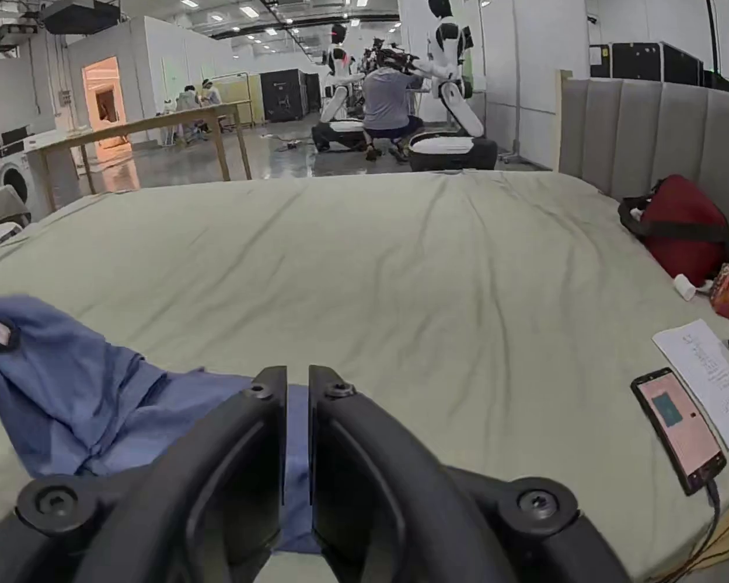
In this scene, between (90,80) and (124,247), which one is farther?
(90,80)

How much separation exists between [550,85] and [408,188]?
2458 millimetres

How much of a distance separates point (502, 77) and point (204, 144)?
208.82 inches

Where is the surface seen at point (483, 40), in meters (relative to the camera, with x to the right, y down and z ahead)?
(1.562, -2.785, 2.986)

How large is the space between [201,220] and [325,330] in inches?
21.69

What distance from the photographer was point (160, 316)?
1.389 ft

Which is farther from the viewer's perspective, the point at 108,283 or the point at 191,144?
the point at 191,144

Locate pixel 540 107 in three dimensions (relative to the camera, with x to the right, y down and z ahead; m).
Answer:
(1.705, -1.555, 2.481)

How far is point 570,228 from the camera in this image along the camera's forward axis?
0.659 meters

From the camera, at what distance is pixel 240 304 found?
1.509ft

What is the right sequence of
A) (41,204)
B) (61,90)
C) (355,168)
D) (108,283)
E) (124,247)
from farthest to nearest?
1. (61,90)
2. (355,168)
3. (41,204)
4. (124,247)
5. (108,283)

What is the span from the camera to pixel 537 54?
2.244 m

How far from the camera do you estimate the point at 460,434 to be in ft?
0.970

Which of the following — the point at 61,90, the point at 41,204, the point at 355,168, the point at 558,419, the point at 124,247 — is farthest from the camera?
the point at 61,90

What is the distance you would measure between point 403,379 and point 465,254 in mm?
308

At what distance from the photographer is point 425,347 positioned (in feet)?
1.296

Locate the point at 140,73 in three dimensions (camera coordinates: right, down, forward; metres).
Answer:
(-4.436, -4.338, 4.574)

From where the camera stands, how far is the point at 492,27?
106.74 inches

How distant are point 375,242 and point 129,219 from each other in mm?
719

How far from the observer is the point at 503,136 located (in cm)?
321.3

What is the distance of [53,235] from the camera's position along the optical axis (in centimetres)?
69.0

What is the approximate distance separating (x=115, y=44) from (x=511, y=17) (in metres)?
7.294

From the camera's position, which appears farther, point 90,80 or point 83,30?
point 90,80
